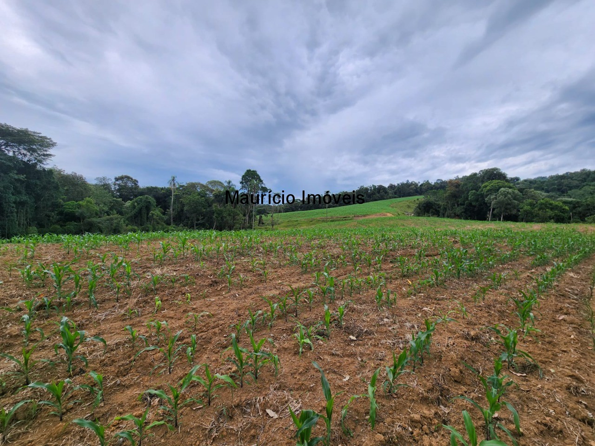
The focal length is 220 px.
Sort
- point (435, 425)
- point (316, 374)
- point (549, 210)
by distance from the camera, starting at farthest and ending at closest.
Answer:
point (549, 210)
point (316, 374)
point (435, 425)

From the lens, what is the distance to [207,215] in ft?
138

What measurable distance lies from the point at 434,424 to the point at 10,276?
23.3ft

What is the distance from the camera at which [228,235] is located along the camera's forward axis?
34.8ft

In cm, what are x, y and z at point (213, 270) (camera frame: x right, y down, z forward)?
(-197, 112, 516)

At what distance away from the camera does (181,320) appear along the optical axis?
3090 mm

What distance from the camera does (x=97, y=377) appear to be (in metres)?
1.84

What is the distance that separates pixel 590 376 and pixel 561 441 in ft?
4.32

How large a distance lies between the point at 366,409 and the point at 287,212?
71.2 metres

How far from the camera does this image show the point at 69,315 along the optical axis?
10.2 feet

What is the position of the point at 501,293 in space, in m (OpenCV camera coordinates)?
(4.04, 1.40, 4.34)

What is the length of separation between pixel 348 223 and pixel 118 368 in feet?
108

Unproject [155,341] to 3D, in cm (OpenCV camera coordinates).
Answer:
(-170, 142, 263)

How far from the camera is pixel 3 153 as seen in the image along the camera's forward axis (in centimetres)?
2434

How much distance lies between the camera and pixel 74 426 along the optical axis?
1644mm

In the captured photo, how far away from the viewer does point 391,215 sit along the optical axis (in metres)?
43.7

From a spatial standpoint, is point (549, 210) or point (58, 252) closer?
point (58, 252)

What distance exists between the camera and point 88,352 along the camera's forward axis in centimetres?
238

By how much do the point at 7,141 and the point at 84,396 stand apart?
41.6m

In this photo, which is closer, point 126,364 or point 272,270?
point 126,364

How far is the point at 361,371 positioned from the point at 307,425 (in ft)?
3.38

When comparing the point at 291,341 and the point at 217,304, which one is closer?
the point at 291,341

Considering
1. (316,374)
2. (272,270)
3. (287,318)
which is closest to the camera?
(316,374)
